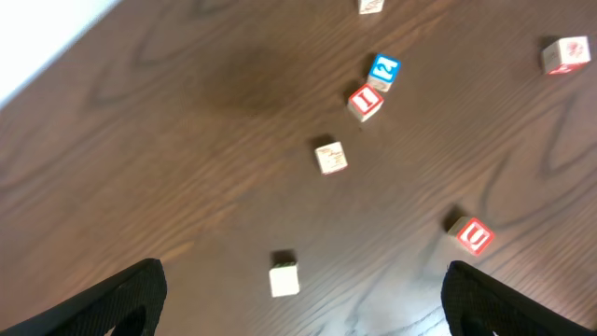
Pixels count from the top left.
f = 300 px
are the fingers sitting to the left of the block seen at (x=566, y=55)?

yes

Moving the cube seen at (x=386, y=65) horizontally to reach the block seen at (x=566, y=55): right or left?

right

